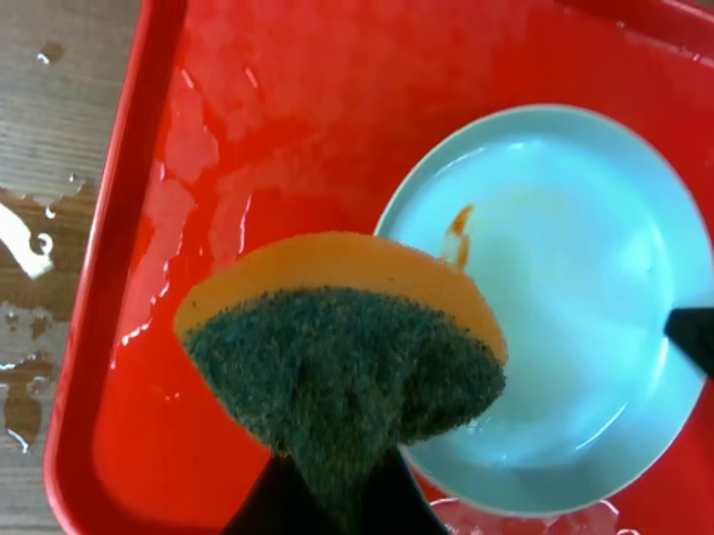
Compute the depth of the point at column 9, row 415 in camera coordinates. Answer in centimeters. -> 18.4 cm
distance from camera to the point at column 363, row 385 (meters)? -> 0.076 m
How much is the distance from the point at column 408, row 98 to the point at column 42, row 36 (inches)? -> 6.1 in
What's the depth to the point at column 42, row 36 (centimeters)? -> 18.6 cm
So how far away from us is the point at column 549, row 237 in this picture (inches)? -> 9.5 in
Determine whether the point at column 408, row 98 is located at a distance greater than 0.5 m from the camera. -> No
